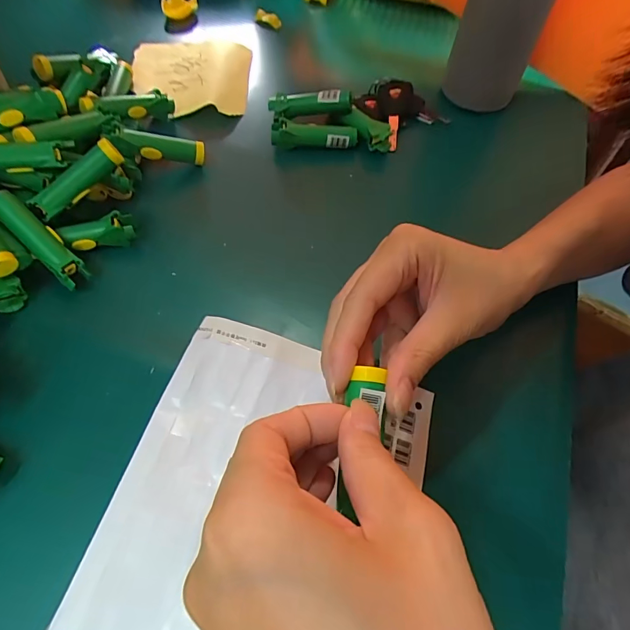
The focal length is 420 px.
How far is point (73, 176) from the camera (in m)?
0.299
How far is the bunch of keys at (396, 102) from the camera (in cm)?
41.4
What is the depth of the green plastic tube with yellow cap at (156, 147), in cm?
35.6
